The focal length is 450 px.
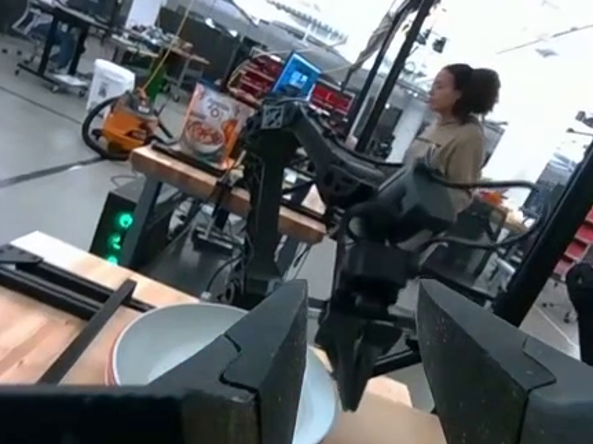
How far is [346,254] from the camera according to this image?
43.6 cm

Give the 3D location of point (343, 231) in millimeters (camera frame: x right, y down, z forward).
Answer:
(51, 10, 475)

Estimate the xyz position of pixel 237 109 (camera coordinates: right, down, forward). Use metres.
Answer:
(-0.244, -0.474, 1.890)

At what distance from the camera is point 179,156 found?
6.010 feet

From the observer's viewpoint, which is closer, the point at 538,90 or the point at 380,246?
the point at 380,246

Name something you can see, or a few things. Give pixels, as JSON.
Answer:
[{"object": "shelf", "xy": [256, 81]}, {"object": "person", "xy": [456, 128]}]

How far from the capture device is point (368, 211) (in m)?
0.453

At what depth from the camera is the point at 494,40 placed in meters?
4.400

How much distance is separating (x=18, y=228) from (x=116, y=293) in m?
2.406

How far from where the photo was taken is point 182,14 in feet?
16.360

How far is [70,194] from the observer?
3162 mm

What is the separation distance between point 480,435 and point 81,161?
4206mm

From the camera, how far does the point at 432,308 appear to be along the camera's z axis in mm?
89

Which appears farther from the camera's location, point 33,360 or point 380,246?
point 33,360

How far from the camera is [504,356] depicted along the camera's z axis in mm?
65

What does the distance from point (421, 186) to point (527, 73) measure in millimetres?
4747

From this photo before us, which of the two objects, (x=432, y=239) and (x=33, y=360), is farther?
(x=33, y=360)

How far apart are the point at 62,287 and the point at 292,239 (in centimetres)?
108.5
